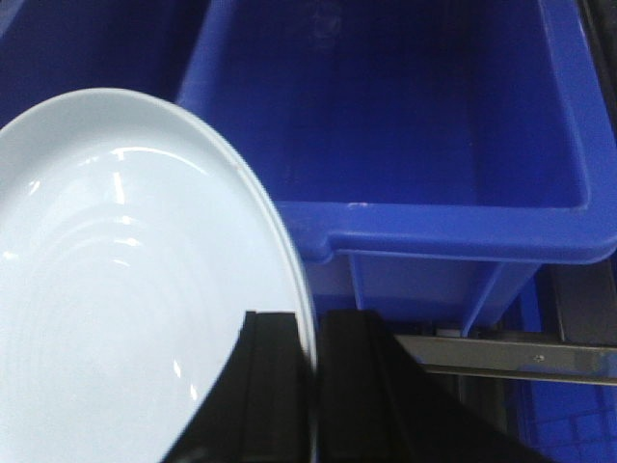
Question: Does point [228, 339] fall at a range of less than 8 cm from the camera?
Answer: No.

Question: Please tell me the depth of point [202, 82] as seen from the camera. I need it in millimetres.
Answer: 512 mm.

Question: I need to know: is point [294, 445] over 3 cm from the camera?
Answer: Yes.

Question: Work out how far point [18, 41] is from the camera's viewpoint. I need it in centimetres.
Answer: 32 cm.

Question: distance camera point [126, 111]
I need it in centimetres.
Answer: 15 cm.

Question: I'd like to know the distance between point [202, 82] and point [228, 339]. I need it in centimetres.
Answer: 42 cm.

